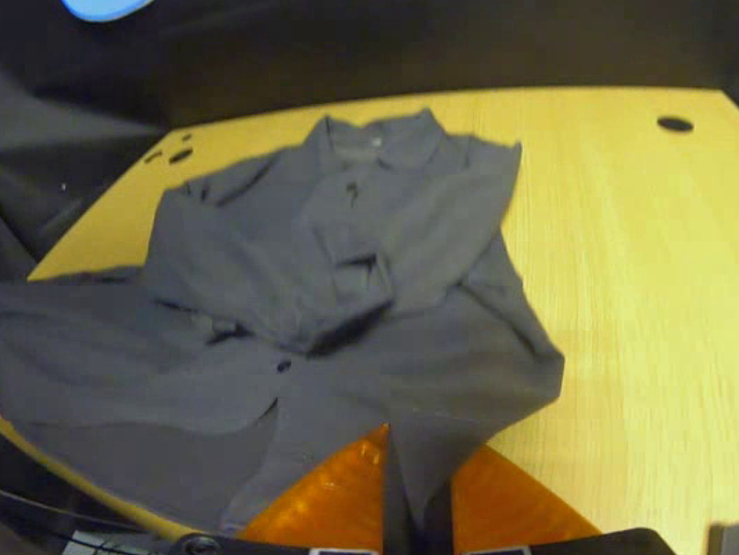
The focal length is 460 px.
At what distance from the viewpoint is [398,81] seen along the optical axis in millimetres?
655

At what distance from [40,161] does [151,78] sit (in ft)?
1.25

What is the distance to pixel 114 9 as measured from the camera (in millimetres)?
520

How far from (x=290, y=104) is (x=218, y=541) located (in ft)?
2.61

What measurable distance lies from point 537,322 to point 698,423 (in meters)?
0.15

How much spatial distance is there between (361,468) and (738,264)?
37.8 cm

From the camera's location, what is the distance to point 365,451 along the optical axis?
126 mm

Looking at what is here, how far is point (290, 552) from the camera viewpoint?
2.79 inches

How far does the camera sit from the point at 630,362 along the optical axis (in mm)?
275

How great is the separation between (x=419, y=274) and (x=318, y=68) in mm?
492

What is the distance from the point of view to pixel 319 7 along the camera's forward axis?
53.7 centimetres

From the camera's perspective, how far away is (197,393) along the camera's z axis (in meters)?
0.30

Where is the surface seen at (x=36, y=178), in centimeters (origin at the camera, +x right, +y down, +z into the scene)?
(-76.9, -23.1, 77.9)

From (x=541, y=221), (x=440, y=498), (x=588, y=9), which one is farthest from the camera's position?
(x=588, y=9)

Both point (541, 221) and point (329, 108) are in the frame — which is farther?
point (329, 108)

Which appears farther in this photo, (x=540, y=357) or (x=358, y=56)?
(x=358, y=56)

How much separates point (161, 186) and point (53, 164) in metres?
0.42

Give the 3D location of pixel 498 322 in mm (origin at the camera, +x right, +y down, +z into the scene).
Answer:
(97, 40, 324)

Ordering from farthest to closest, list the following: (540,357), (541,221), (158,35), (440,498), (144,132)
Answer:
1. (144,132)
2. (158,35)
3. (541,221)
4. (540,357)
5. (440,498)

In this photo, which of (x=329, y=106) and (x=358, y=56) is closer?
(x=358, y=56)

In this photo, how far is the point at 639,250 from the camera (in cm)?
34.4

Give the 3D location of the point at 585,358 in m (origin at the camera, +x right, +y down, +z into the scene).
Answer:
(0.155, 0.070, 0.291)

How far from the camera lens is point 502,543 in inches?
2.99
